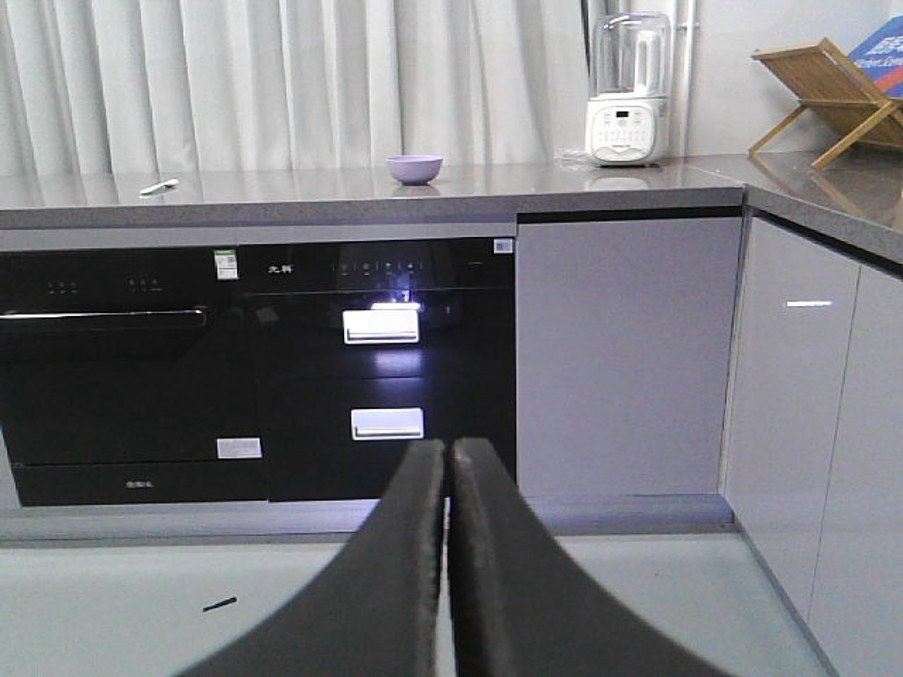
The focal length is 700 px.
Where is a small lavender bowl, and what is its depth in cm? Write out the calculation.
Position in the image: (416, 168)
Edges: (390, 170), (439, 170)
Span in pixels = 439 - 390 = 49 px
Real span ~ 11.1 cm
Depth = focal length * real span / span in pixels = 700 * 11.1 / 49 = 158.6 cm
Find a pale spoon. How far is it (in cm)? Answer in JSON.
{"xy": [160, 188], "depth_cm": 166.7}
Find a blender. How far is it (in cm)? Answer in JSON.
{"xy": [628, 92], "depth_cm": 178.2}
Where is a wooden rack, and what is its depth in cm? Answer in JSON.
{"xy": [826, 92], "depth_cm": 165.8}
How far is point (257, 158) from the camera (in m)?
2.020
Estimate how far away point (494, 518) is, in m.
0.089
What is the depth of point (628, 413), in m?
1.572
